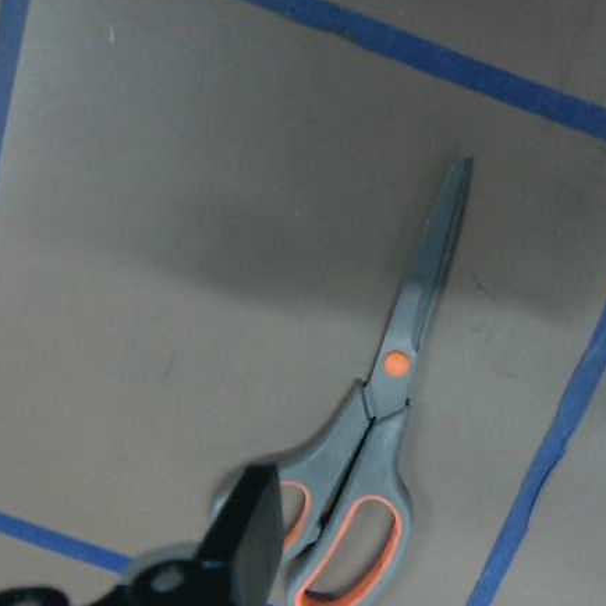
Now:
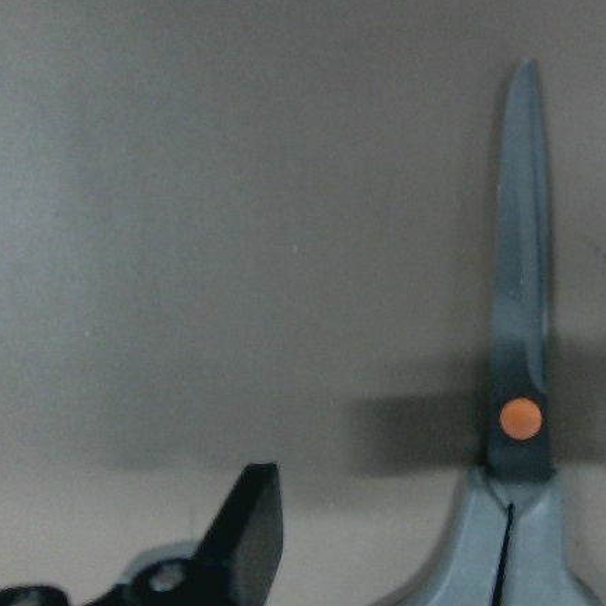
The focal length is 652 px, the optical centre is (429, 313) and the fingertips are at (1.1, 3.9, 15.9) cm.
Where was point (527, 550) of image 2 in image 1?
[374, 447]
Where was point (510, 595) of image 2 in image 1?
[355, 472]
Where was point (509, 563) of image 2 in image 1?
[361, 452]
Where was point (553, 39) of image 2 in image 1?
[484, 150]
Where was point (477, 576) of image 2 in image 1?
[339, 453]
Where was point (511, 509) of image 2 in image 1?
[373, 419]
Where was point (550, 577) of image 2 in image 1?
[383, 468]
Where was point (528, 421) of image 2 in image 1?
[401, 369]
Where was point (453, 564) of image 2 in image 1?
[326, 441]
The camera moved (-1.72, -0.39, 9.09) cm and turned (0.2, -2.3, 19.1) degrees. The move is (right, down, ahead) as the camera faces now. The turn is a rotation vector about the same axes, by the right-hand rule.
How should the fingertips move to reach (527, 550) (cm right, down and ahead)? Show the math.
Same point in image 1: (374, 447)
Lens distortion: small
With the camera's turn undone = (374, 447) rotated by (-0.2, 2.3, -19.1) degrees = (447, 455)
Shift in y = 455 - 550 = -95 px
Pixels from centre = 455 - 313 = 142 px
Depth = (focal length · move down - pixels from centre · move ahead) / shift = (652 · (-0.39) - 142 · 9.09) / (-95) = (-254.28 - 1290.78) / (-95) = -1545.06 / (-95) = 16.3 cm
Right of the camera = (x - centre x) · depth / focal length = (527 - 429) · 16.3 / 652 = 2.5 cm
Down from the camera = (y - centre y) · depth / focal length = (550 - 313) · 16.3 / 652 = 5.9 cm
Offset = (right, down, depth) - fingertips = (2.5, 5.9, 16.3) - (1.1, 3.9, 15.9) = (1.4, 2.0, 0.4) cm
Between the fingers? no
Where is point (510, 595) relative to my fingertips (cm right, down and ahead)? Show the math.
Same point in image 1: (355, 472)
Lens distortion: small
With the camera's turn undone = (355, 472) rotated by (-0.2, 2.3, -19.1) degrees = (437, 485)
Shift in y = 485 - 595 = -110 px
Pixels from centre = 485 - 313 = 172 px
Depth = (focal length · move down - pixels from centre · move ahead) / shift = (652 · (-0.39) - 172 · 9.09) / (-110) = (-254.28 - 1563.48) / (-110) = -1817.76 / (-110) = 16.5 cm
Right of the camera = (x - centre x) · depth / focal length = (510 - 429) · 16.5 / 652 = 2.0 cm
Down from the camera = (y - centre y) · depth / focal length = (595 - 313) · 16.5 / 652 = 7.1 cm
Offset = (right, down, depth) - fingertips = (2.0, 7.1, 16.5) - (1.1, 3.9, 15.9) = (0.9, 3.2, 0.6) cm
Between the fingers? no
